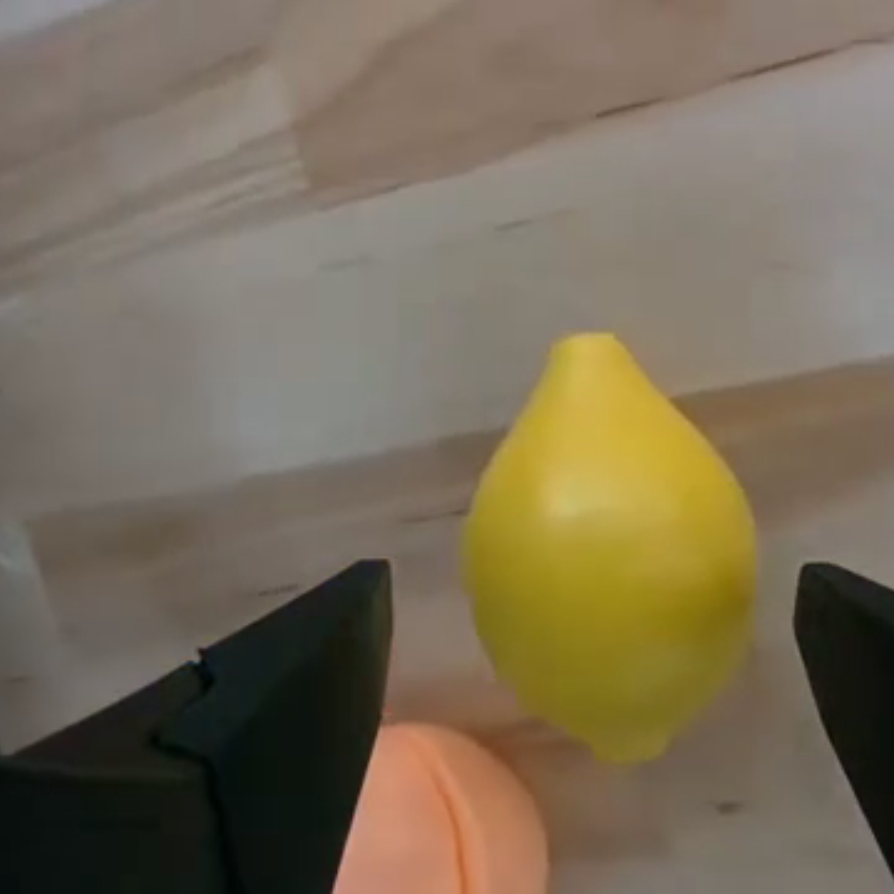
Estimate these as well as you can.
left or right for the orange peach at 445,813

Left

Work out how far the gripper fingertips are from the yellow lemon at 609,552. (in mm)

Approximately 7 millimeters

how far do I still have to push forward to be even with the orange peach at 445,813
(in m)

Approximately 0.012 meters

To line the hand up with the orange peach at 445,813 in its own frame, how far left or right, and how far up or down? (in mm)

Left by 24 millimeters, down by 50 millimeters

